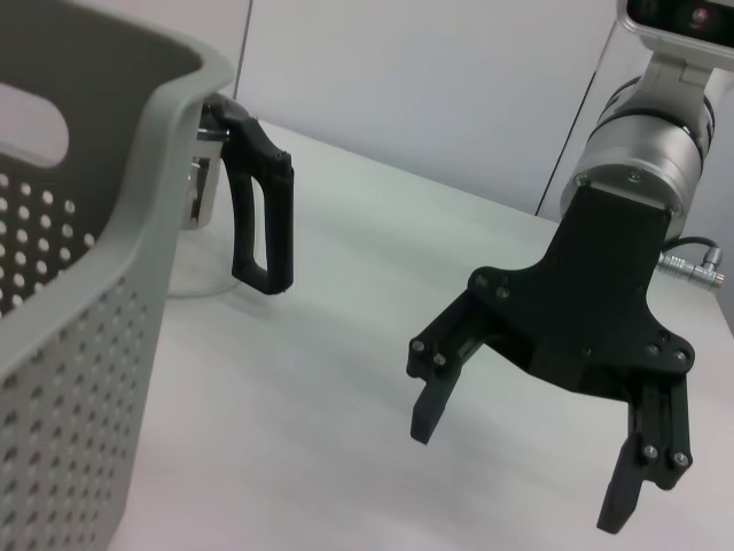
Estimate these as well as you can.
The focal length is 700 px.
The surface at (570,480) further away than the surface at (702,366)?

No

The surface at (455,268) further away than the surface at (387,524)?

Yes

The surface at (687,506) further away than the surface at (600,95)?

No

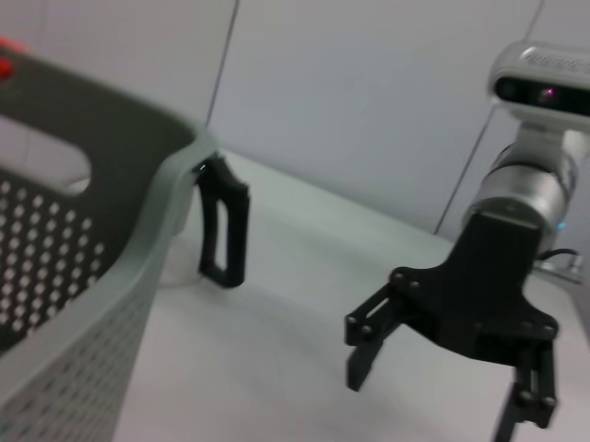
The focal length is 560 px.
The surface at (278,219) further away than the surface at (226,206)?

Yes

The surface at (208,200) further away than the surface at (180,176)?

Yes

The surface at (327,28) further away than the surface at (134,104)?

Yes

